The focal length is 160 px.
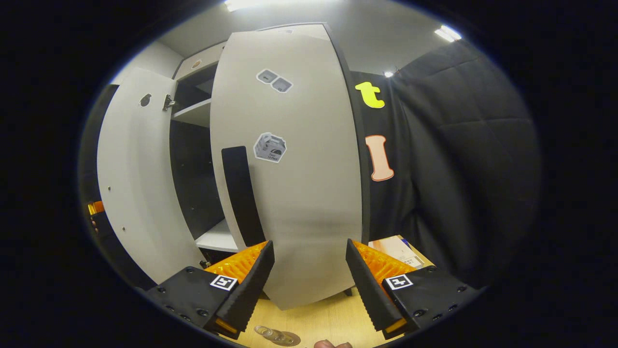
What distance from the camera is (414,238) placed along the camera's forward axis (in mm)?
814

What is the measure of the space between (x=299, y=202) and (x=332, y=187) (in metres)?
0.067

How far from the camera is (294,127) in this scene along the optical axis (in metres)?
0.251

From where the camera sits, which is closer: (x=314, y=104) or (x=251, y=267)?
(x=251, y=267)

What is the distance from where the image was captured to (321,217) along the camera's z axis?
0.282m

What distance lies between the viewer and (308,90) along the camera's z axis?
0.247 m

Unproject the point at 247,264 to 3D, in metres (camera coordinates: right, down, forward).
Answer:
(-0.048, 0.076, 0.094)

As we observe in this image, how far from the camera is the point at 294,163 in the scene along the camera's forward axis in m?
0.259

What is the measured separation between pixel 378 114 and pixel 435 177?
0.589 meters

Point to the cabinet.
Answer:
(192,111)

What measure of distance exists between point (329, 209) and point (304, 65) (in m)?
0.336

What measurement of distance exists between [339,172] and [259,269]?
22.4cm

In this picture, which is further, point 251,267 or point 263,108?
point 263,108

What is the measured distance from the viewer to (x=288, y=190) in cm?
26.3

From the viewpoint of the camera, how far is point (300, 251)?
0.931 feet

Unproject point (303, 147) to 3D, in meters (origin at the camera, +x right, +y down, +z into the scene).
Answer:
(-0.011, -0.059, 0.259)

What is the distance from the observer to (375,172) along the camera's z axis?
2.781ft

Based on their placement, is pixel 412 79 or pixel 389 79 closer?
pixel 412 79
